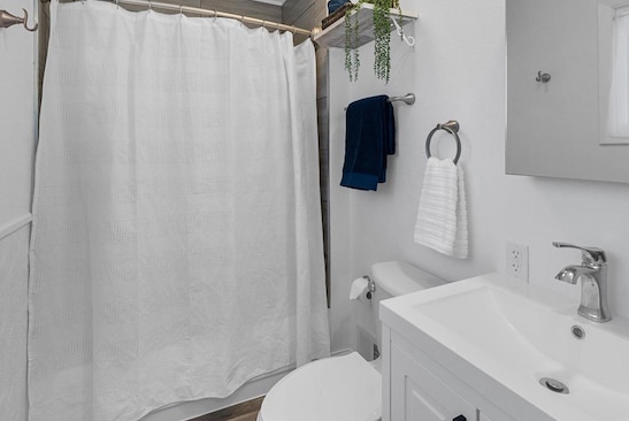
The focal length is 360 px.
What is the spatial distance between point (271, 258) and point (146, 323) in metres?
0.67

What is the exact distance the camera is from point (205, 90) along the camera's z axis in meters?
1.72

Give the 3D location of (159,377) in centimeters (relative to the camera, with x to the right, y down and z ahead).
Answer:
(-74, 80, 171)

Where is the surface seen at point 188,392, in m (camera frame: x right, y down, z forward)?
(-0.62, 0.90, 1.76)

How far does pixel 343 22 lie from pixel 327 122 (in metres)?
0.58

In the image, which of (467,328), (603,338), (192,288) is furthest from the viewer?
(192,288)

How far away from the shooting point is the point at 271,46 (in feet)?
6.07

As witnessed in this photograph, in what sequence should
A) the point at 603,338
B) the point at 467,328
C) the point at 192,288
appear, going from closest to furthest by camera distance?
the point at 603,338 < the point at 467,328 < the point at 192,288

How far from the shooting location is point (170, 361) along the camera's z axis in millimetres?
1730

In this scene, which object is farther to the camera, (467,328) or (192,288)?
(192,288)

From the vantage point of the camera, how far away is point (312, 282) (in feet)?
6.63

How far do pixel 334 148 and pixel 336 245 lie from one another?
1.80 ft

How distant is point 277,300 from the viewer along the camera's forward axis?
6.37ft

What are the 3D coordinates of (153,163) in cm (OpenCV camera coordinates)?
(-74, -21, 165)

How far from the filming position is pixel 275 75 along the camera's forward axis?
1865mm

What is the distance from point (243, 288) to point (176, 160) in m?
0.72

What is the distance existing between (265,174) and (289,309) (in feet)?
2.49

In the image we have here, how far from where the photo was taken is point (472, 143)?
127 cm

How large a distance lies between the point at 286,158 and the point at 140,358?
3.92ft

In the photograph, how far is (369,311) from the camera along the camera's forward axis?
183 cm

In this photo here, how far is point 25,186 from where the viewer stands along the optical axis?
1.39m

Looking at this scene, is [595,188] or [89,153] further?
[89,153]
